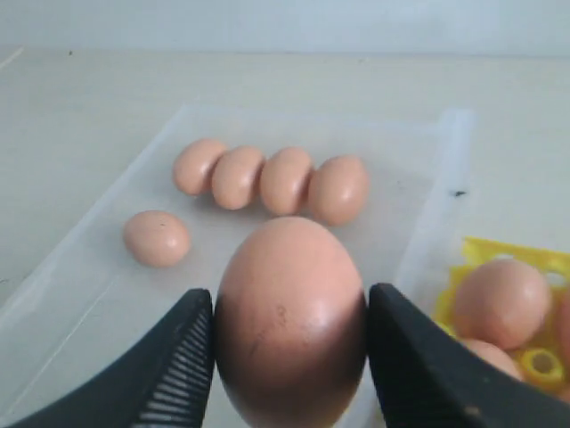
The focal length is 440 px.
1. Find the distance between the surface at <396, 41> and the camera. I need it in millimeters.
468 millimeters
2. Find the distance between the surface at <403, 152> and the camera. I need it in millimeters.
379 millimeters
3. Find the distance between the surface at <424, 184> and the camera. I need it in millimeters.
352 millimeters
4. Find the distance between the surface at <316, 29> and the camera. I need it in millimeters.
496 millimeters
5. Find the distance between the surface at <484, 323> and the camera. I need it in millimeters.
214 millimeters
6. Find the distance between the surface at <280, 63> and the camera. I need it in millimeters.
521 millimeters
